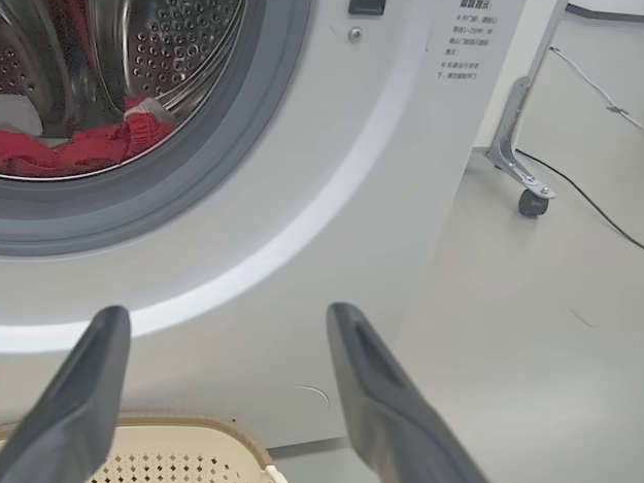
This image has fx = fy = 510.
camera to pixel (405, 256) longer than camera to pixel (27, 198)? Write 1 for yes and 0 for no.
1
